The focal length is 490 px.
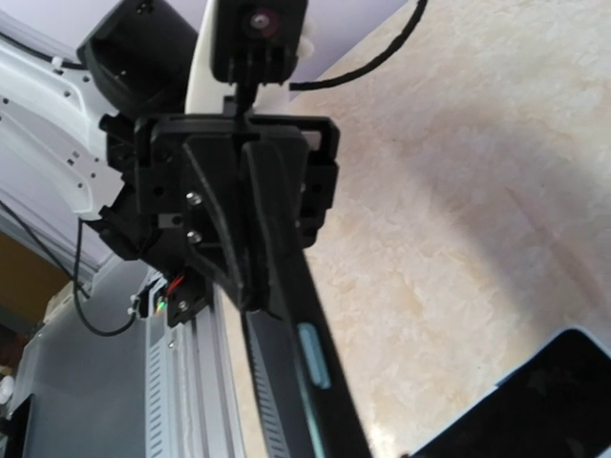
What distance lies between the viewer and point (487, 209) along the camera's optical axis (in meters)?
0.366

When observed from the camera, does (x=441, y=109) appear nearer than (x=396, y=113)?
Yes

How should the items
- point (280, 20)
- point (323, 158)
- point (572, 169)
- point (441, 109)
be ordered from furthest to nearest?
1. point (441, 109)
2. point (572, 169)
3. point (323, 158)
4. point (280, 20)

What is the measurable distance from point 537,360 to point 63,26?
0.691m

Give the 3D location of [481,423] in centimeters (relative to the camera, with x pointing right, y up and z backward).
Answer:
(10.6, -11.4, -26.4)

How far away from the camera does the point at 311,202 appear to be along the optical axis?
25.4 centimetres

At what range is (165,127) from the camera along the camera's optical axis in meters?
0.213

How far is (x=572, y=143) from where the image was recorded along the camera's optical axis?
345 mm

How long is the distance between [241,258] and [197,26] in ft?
1.888

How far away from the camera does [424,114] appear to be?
48.7 cm

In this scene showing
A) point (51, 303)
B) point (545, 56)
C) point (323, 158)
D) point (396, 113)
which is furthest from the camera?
point (51, 303)

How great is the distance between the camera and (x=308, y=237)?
26.0 cm

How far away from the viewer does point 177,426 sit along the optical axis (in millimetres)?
457

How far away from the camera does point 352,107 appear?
1.938ft

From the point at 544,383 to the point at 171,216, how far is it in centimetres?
22.7

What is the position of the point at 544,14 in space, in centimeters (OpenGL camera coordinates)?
(25.3, 22.2, -44.9)

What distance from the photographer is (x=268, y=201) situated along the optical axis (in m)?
0.155

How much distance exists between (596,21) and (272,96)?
0.359 metres

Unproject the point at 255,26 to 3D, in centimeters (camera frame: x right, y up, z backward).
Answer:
(-1.8, 7.9, -18.0)

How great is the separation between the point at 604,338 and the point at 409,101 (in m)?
0.339

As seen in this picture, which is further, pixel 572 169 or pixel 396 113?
pixel 396 113

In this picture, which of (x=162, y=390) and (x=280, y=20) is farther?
(x=162, y=390)

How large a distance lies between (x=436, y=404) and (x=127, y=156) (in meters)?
0.278
